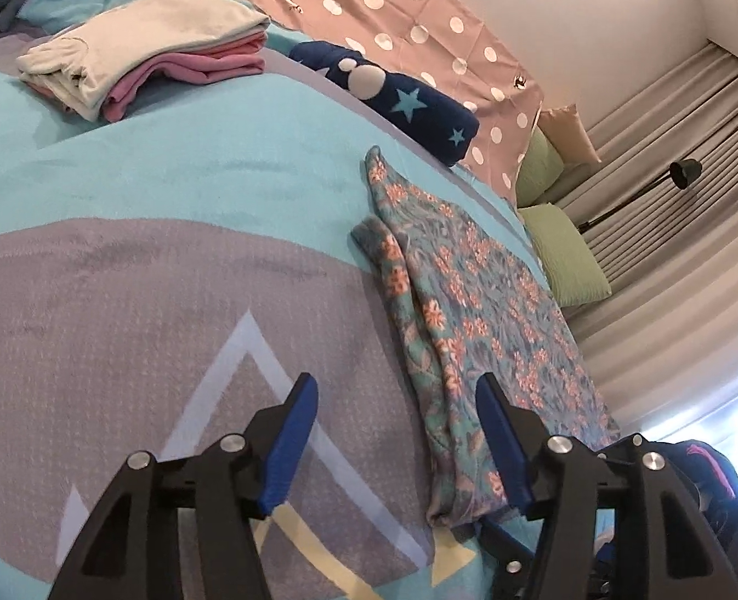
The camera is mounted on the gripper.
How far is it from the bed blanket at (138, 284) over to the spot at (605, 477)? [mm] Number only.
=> 169
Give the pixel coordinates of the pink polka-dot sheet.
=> (412, 16)
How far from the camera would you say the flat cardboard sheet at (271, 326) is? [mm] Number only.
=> not visible
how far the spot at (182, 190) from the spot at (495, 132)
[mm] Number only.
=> 1318
